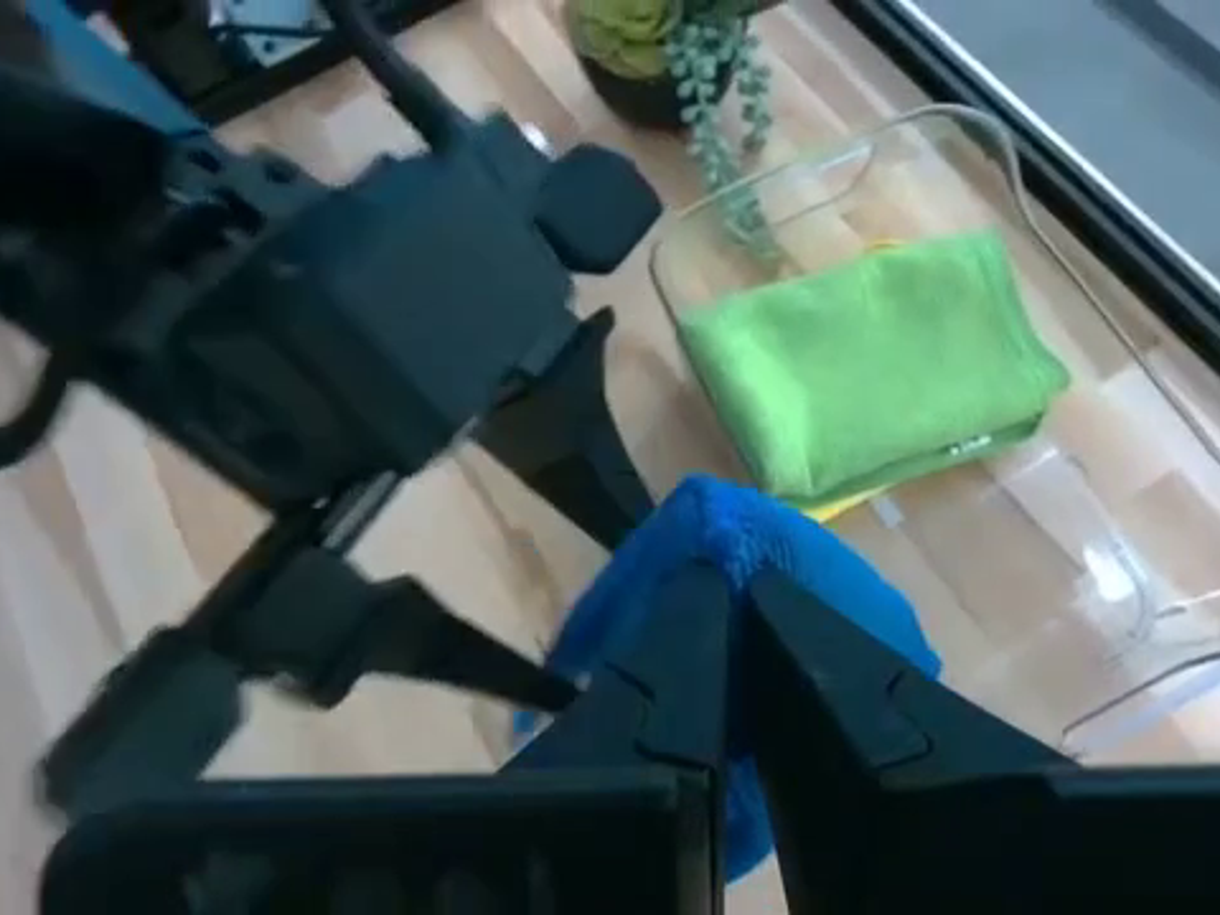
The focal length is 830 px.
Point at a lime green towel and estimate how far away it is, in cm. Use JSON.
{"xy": [875, 367], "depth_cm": 37.3}
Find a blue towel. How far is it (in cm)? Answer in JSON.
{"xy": [718, 522], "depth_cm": 10.7}
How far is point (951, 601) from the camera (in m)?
0.389
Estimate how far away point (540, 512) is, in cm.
41.9
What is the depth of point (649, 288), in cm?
46.3
